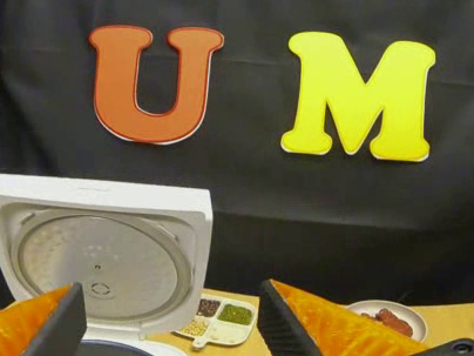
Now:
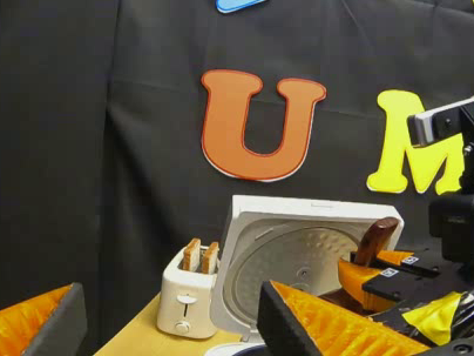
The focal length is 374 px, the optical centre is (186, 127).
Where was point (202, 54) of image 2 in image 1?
[90, 12]
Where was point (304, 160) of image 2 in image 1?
[203, 118]
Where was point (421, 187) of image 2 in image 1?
[351, 147]
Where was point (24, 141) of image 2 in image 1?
out of view
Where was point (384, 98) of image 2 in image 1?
[297, 42]
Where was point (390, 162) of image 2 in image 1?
[308, 118]
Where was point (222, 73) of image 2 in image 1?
[110, 29]
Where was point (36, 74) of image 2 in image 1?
out of view
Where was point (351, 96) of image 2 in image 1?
[255, 42]
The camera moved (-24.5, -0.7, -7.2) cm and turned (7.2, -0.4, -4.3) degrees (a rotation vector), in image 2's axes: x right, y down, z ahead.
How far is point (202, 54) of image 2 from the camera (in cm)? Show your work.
Match in image 1: (90, 12)
Lens distortion: too large to triangulate
Depth ~ 94.4 cm
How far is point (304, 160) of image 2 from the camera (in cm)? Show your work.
Match in image 1: (203, 118)
Lens distortion: too large to triangulate
Depth ~ 87.6 cm
